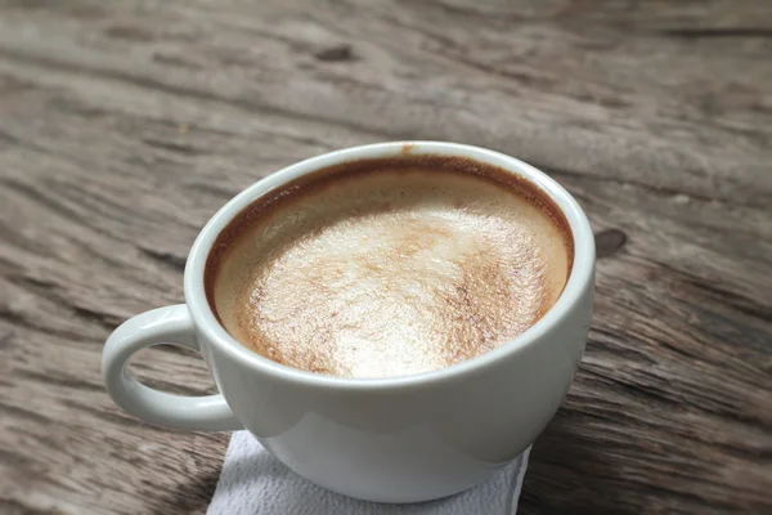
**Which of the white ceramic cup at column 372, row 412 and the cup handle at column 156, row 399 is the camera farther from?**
The cup handle

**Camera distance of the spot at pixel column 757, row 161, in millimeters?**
430 millimeters

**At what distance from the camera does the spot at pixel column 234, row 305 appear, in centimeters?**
32.2 centimeters

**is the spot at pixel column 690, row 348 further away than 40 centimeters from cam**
No

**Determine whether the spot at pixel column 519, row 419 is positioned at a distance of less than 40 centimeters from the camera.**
Yes

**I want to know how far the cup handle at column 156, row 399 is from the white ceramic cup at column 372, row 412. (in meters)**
0.075 meters

